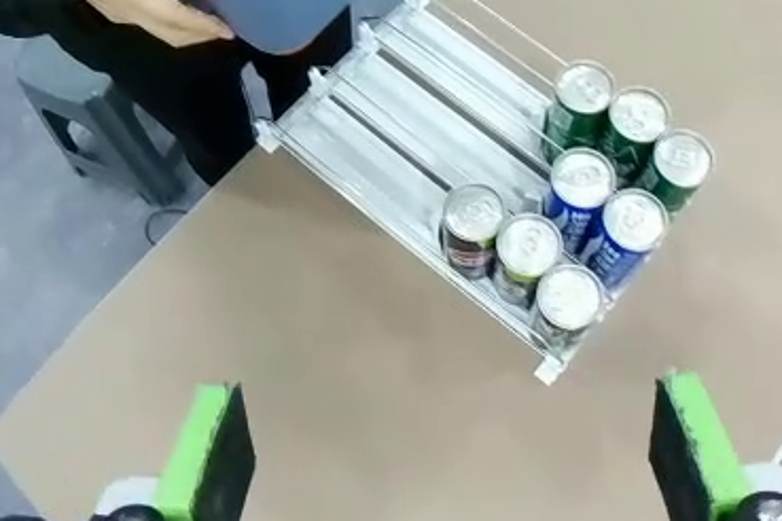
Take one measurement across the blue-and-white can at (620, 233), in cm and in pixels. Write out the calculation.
True size: about 4.9 cm
Endpoints: (600, 216), (647, 256)
Size in pixels = sqrt((647 - 600)^2 + (256 - 216)^2) = 62 px
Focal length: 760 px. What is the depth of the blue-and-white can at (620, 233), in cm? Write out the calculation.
Depth = focal length * true size / size in pixels = 760 * 4.9 / 62 = 60.1 cm
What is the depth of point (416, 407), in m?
0.67
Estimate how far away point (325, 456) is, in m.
0.65
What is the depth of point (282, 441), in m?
0.65
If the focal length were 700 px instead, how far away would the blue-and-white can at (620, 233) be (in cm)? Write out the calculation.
Depth = focal length * true size / size in pixels = 700 * 4.9 / 62 = 55.3 cm
